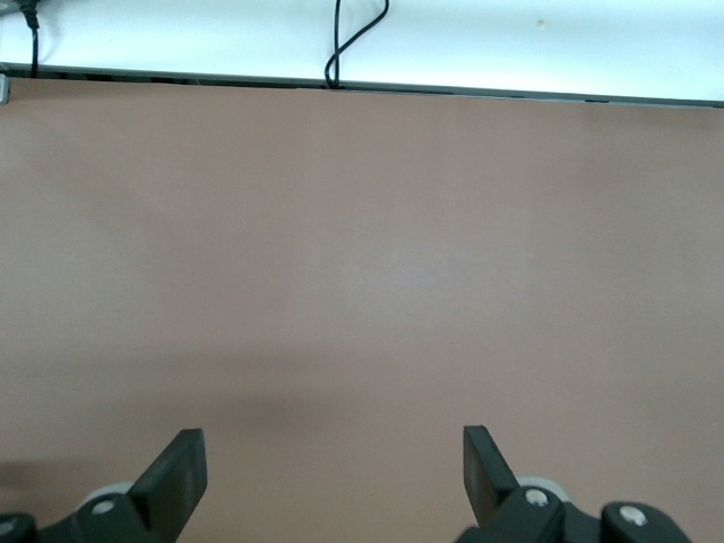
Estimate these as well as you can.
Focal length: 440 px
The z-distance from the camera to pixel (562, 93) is 64.5 cm.
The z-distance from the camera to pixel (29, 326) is 59.0 cm.
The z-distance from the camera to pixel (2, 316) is 58.9 cm.
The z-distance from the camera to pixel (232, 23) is 62.6 cm.
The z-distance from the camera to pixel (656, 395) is 62.4 cm.
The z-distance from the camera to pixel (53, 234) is 60.0 cm.
